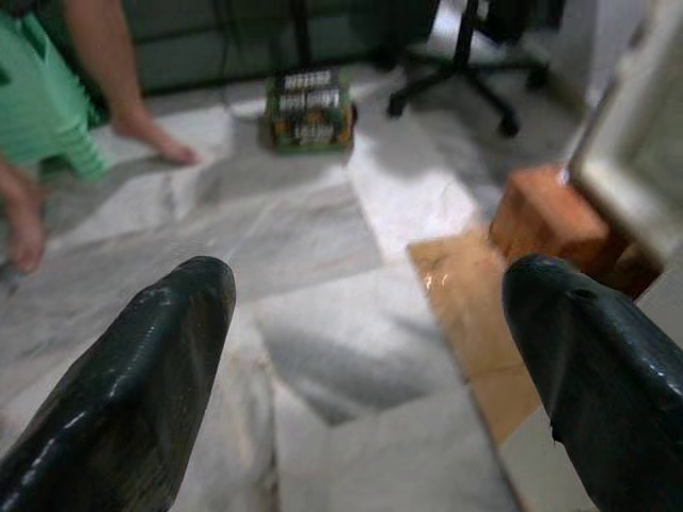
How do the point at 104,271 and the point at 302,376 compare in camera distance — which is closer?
the point at 302,376

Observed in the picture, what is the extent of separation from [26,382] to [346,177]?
866 millimetres

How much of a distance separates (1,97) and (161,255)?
526 mm

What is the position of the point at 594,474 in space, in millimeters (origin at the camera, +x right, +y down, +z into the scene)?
(41, 36, 71)

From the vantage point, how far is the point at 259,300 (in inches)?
37.80

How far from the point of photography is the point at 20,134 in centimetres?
110.9

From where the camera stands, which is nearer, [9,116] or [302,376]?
[302,376]

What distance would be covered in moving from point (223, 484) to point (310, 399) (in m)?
0.204

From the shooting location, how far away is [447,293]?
3.130 ft

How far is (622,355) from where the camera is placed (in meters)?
0.063

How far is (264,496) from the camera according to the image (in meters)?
0.727

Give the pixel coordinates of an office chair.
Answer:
(463, 53)

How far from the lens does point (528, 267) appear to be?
0.093 meters

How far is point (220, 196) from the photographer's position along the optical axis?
1.173m

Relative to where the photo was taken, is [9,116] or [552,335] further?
[9,116]

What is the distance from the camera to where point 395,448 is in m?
0.765

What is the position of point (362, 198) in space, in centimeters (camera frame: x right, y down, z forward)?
(4.5, -15.0, 115.1)

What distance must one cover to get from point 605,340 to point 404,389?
805 mm
